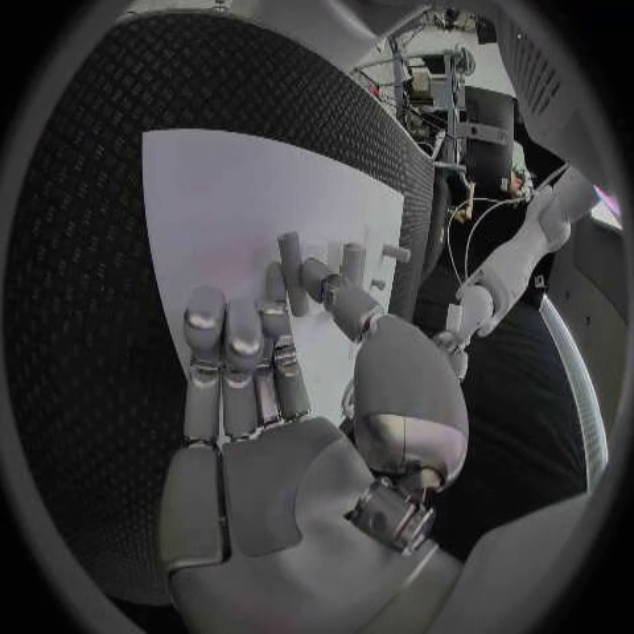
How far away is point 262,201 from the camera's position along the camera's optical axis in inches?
4.33

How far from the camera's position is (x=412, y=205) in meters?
0.35

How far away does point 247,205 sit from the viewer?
104mm

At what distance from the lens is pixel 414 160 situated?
30.4cm

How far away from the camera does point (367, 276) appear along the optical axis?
9.74 inches

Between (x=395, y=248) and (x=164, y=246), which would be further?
(x=395, y=248)

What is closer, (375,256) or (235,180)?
(235,180)

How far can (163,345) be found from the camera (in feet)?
0.29

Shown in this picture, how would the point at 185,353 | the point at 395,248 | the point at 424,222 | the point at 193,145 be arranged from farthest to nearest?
the point at 424,222 → the point at 395,248 → the point at 185,353 → the point at 193,145

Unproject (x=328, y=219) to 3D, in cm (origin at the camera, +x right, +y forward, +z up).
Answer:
(1.5, 16.1, 7.4)

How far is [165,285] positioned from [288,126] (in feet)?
0.40

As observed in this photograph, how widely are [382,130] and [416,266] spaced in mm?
428

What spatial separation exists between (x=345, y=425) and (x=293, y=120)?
17.97 inches

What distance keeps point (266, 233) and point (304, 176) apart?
2.03 inches

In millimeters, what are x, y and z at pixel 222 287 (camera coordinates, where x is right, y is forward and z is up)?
(-59, 107, 15)

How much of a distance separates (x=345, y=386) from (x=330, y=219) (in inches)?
9.41

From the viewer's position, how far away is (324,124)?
0.12 m

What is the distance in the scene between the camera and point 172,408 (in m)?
0.10

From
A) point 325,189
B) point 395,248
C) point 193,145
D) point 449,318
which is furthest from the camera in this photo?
point 449,318

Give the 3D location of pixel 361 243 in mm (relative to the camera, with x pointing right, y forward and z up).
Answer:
(62, 213, 74)

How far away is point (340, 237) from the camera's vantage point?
18.0 centimetres

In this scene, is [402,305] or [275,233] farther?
[402,305]

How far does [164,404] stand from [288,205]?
0.15 m
